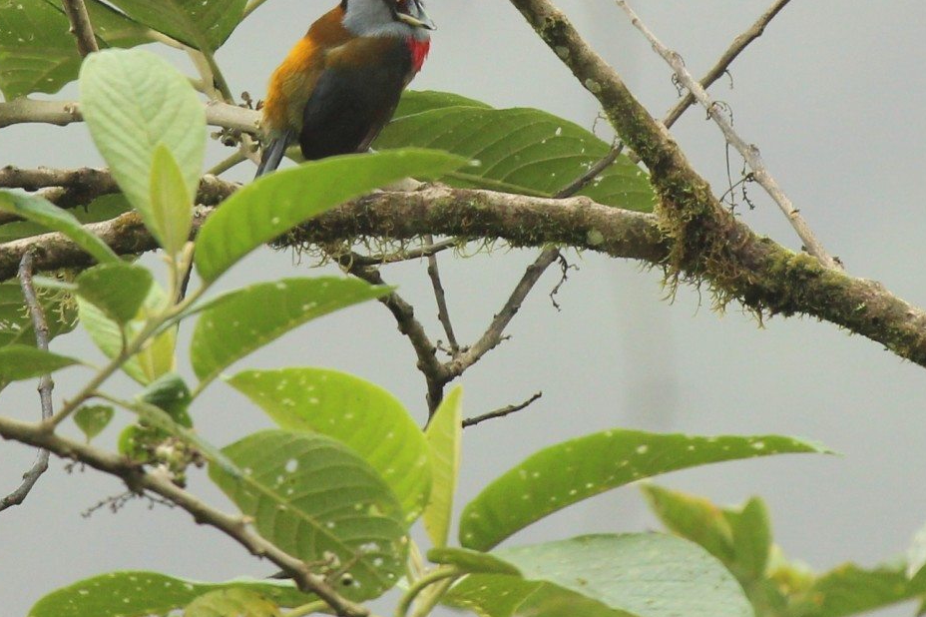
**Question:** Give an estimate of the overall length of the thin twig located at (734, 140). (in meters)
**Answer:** 0.22 m

